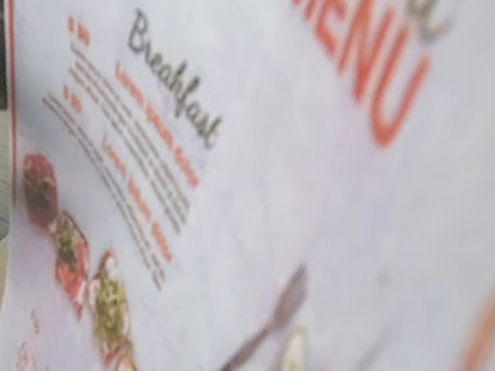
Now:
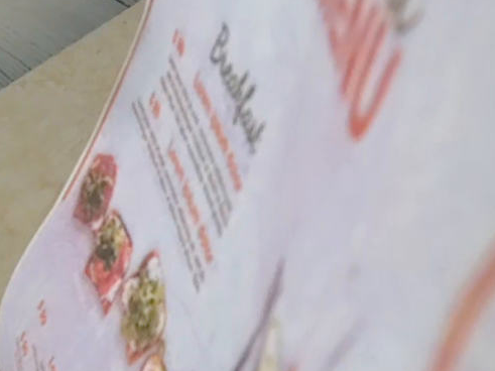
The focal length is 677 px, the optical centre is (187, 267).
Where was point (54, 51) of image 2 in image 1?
hidden
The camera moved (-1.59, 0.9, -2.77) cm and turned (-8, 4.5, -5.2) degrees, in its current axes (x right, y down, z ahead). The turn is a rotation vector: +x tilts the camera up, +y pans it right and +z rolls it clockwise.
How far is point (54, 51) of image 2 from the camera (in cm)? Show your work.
Match in image 1: hidden, so can't triangulate
Estimated depth ≈ 80.9 cm
